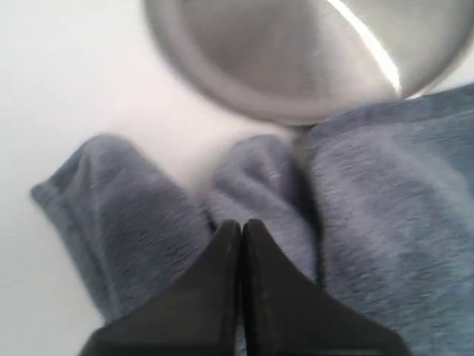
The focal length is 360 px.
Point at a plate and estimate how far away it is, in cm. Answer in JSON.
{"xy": [296, 52], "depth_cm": 27.3}
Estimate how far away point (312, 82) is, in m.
0.264
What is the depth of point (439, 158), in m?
0.231
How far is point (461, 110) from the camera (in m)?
0.245
